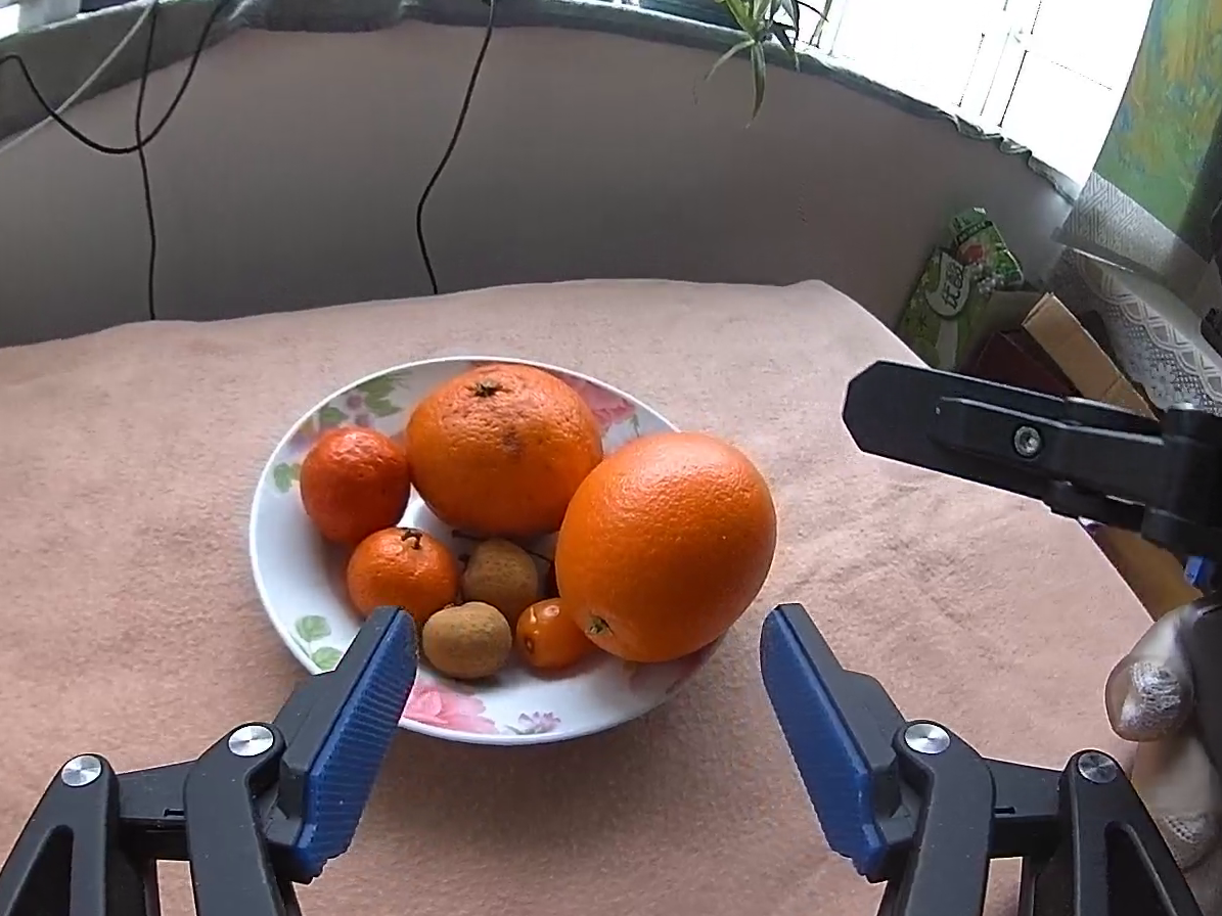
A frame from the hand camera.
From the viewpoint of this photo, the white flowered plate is 0.174m away.
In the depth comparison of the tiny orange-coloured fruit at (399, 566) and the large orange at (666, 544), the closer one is the large orange.
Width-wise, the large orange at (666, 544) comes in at 0.068m.
